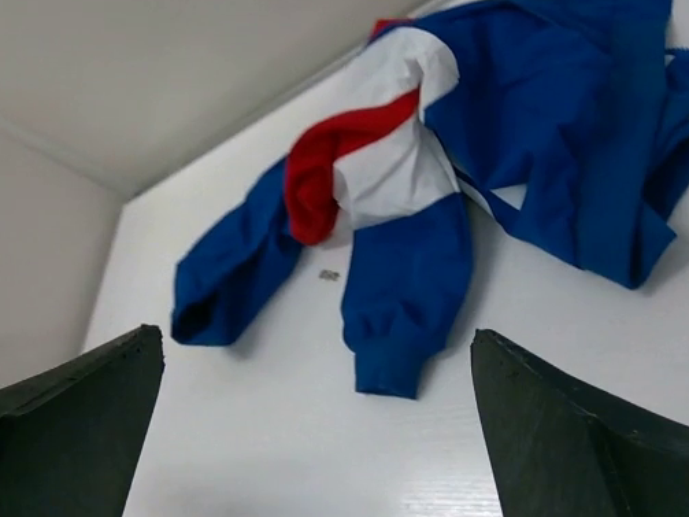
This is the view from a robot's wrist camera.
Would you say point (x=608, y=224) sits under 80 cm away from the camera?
Yes
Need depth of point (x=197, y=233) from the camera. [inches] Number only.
30.4
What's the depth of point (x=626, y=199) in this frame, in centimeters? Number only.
34.8
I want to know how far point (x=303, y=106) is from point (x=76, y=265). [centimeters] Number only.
52.2
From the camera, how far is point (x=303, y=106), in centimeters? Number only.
73.1
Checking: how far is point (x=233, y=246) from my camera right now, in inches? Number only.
23.2
